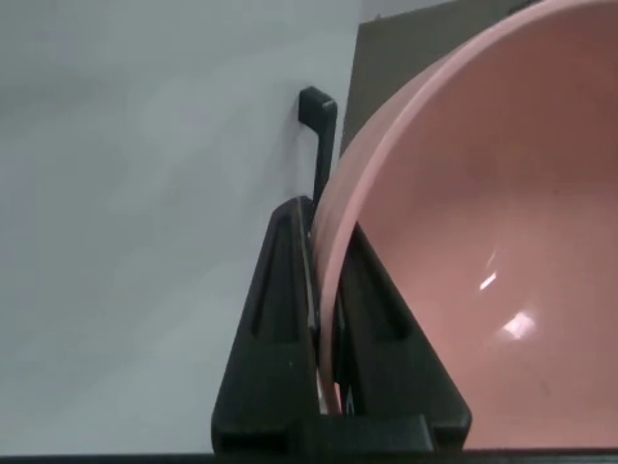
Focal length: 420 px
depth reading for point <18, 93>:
0.14 m.
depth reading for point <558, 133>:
0.14 m.
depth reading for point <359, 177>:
0.09 m.
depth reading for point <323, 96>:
0.25 m.
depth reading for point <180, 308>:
0.29 m.
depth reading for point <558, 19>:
0.10 m.
